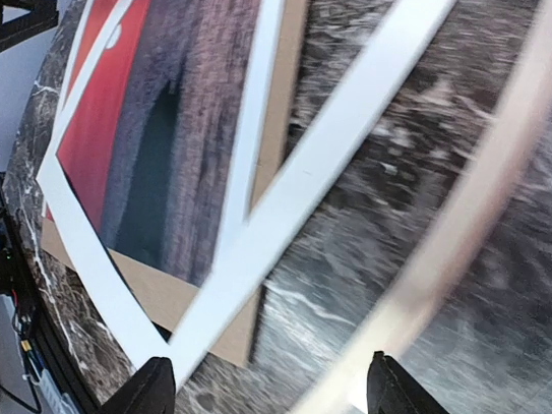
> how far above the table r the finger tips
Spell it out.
eight centimetres
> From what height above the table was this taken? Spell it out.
sixteen centimetres
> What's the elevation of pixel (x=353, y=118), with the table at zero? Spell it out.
zero centimetres
